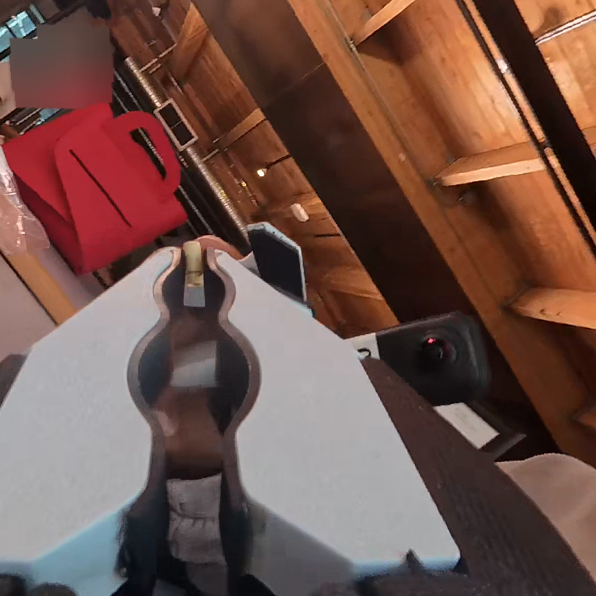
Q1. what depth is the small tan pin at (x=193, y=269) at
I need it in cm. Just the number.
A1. 12.6

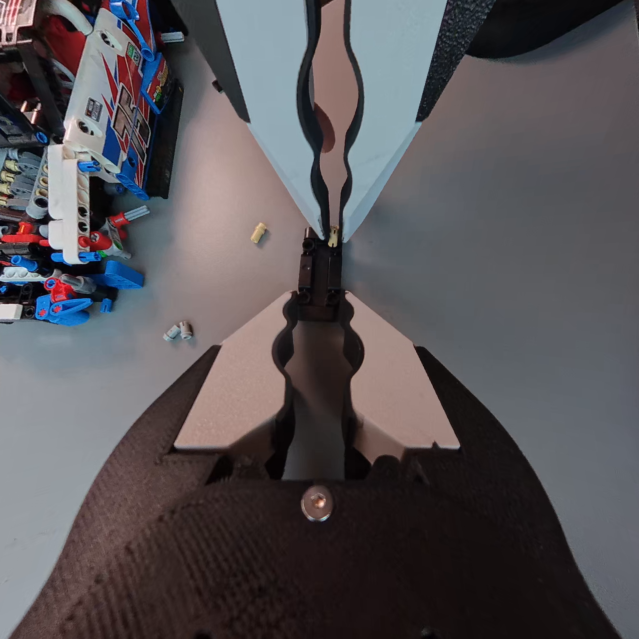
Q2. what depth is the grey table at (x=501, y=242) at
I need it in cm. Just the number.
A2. 15.6

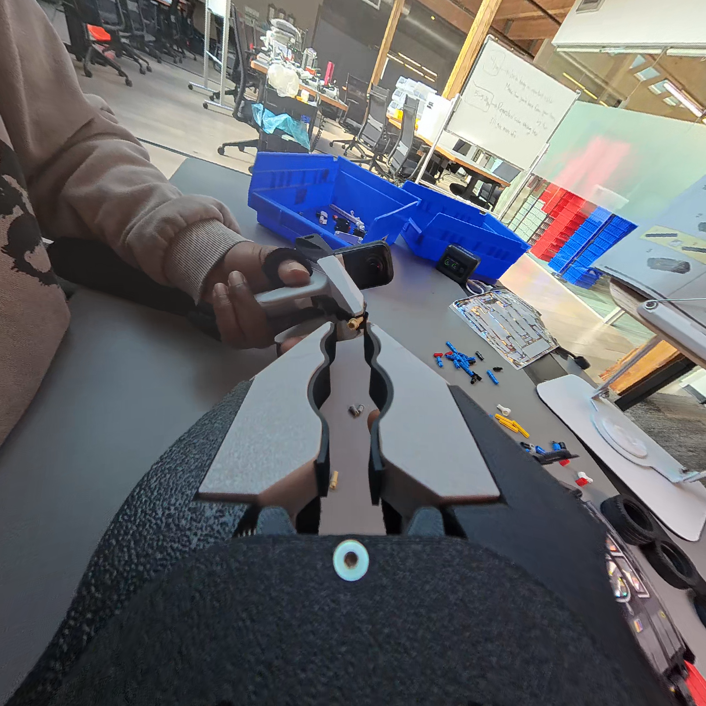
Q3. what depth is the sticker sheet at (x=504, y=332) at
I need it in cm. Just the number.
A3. 52.9

